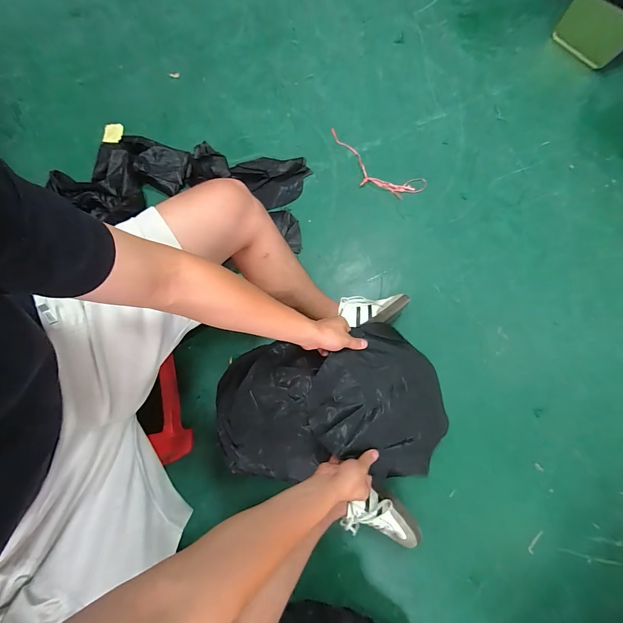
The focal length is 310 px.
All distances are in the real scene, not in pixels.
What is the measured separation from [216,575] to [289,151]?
1.088 m

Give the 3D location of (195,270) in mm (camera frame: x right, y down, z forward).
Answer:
(-149, -54, 400)

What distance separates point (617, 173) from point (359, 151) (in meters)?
0.869

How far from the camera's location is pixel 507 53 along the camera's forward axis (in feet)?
3.828

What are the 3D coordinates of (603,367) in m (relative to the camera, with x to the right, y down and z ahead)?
(0.839, 0.159, 0.896)

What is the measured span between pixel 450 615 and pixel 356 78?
1626 mm

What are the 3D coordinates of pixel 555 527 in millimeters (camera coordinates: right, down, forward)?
(628, 552, 808)

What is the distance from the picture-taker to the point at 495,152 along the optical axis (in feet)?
3.452

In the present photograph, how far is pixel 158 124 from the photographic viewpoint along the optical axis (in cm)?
103.7

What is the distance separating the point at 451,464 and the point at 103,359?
83.5cm

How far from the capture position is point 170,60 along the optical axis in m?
1.116

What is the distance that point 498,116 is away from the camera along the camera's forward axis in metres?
1.090

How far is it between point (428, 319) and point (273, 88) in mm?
953

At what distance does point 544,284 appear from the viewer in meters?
0.946

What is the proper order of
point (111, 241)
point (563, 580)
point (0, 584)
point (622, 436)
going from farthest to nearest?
point (622, 436) → point (563, 580) → point (0, 584) → point (111, 241)

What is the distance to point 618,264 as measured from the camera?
0.957 metres

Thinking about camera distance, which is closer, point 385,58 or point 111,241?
point 111,241

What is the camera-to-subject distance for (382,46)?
1132 mm

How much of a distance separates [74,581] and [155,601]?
0.162 m

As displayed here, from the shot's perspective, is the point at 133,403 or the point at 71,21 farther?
the point at 71,21

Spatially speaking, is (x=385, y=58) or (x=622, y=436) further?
(x=385, y=58)

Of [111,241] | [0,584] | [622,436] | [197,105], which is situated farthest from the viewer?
[197,105]

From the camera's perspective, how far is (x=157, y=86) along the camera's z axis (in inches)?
41.85
